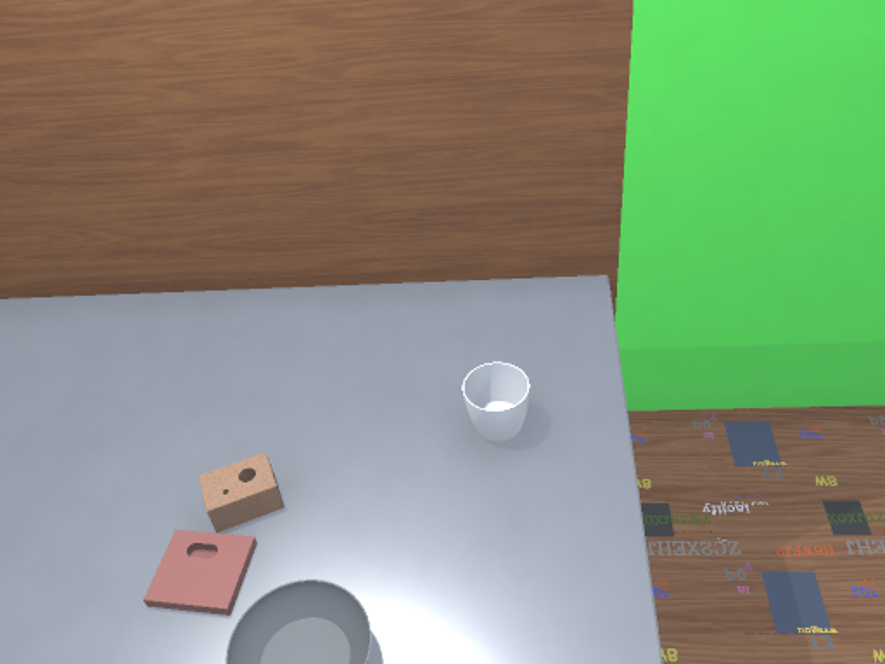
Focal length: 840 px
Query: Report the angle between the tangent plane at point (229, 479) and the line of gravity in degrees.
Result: 90
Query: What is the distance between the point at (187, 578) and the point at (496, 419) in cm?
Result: 28
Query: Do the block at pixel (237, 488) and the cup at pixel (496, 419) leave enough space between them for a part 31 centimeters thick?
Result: no
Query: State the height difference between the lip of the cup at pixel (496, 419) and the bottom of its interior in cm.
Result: 4
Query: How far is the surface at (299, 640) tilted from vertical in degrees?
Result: 90
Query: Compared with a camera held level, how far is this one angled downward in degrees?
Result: 43
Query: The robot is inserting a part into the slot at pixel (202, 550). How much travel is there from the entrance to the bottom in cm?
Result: 1
